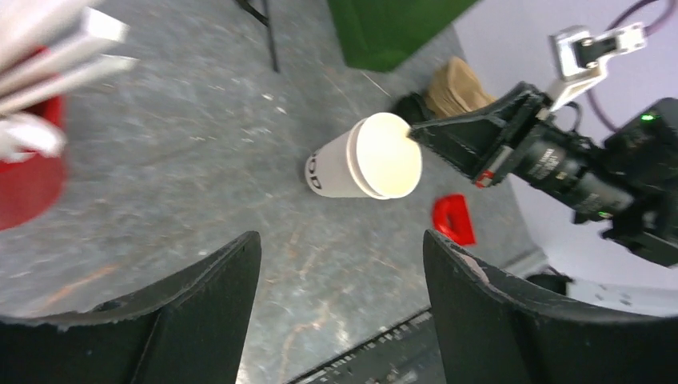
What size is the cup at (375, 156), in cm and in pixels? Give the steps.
Physical size ≈ 13.4 cm
Endpoints: (310, 156), (421, 156)
Size in pixels = 421 - 310 = 111 px
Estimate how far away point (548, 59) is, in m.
0.773
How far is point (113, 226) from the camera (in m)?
0.325
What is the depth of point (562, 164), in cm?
31.4
